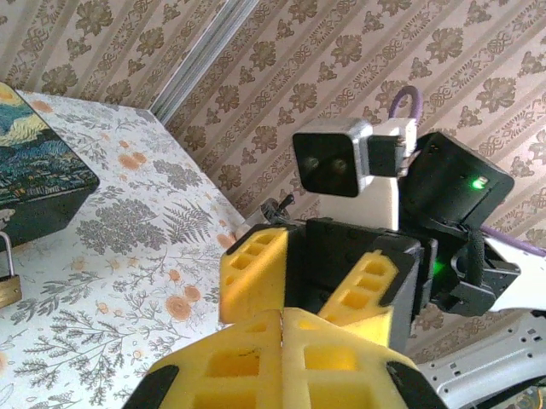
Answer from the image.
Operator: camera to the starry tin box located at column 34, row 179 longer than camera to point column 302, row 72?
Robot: no
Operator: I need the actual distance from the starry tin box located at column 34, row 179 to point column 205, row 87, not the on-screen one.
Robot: 58 centimetres
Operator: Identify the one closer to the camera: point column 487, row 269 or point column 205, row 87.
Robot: point column 487, row 269
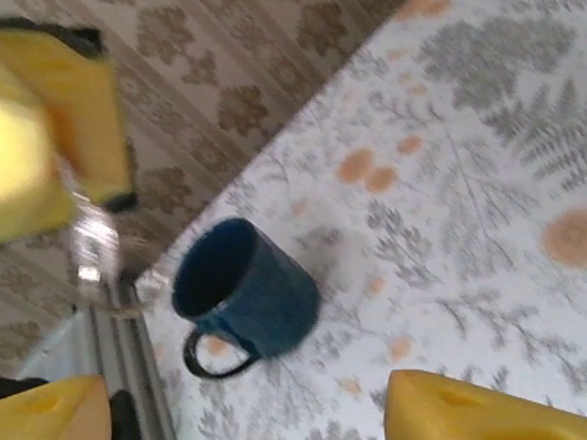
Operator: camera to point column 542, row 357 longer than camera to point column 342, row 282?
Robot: no
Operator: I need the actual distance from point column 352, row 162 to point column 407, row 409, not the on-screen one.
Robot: 47 centimetres
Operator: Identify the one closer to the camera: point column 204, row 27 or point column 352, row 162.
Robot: point column 352, row 162
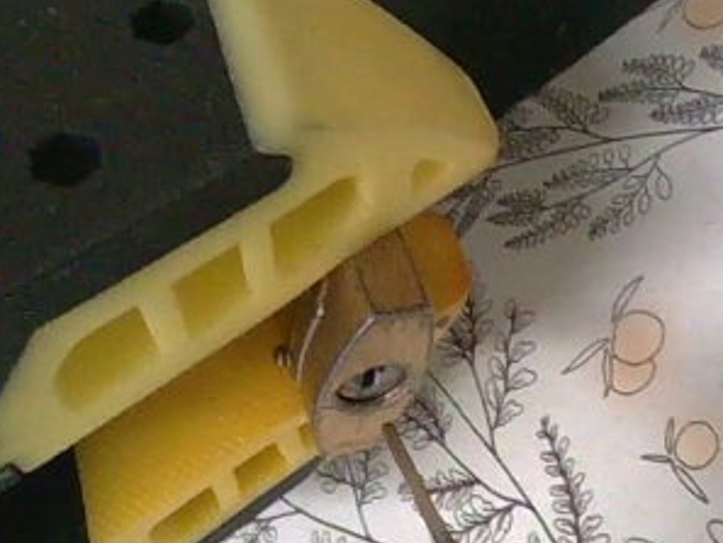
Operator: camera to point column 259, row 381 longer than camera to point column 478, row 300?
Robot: no
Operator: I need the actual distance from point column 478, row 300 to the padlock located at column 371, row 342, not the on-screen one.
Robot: 7 centimetres
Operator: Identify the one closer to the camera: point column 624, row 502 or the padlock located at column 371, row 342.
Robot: the padlock located at column 371, row 342
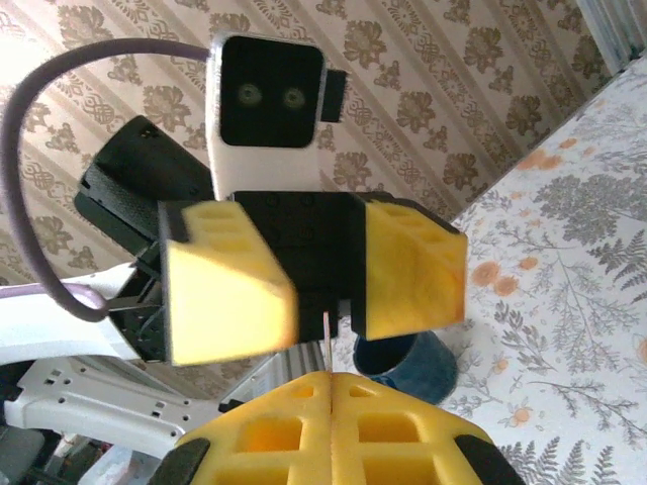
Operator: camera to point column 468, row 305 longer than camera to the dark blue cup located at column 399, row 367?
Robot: yes
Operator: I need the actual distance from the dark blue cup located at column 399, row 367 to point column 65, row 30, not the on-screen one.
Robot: 61 centimetres
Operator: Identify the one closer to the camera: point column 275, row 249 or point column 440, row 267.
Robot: point column 440, row 267
